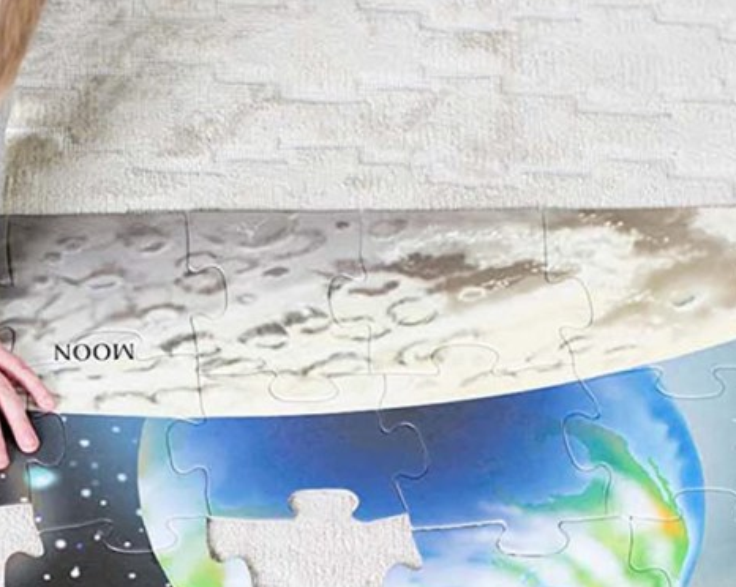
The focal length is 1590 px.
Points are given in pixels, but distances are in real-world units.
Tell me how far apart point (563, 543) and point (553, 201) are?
0.29 m

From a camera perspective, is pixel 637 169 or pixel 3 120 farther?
pixel 637 169

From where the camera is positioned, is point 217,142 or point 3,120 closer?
point 3,120

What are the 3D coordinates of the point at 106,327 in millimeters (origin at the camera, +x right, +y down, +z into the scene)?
(-191, 24, 1152)

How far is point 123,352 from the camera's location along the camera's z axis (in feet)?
3.75

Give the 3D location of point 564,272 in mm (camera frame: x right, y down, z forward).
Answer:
(148, -15, 1227)

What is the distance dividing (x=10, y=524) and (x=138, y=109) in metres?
0.37

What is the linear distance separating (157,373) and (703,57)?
54 cm

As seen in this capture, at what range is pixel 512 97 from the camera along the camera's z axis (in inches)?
51.6

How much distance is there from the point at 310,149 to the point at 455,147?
0.12 m

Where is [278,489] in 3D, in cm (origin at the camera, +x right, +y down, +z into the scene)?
(-6, 14, 111)

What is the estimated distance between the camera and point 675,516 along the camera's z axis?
1137mm

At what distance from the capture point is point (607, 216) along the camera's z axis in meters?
1.26

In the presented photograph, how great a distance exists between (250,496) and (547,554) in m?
0.21

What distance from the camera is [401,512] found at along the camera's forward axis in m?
1.11

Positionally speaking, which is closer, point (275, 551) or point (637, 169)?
point (275, 551)

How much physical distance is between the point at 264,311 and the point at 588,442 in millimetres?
253

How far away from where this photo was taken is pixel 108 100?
4.15ft

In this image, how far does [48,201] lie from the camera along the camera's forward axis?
3.98ft

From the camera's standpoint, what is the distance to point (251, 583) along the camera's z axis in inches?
42.5

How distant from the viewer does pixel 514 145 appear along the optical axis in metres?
1.29
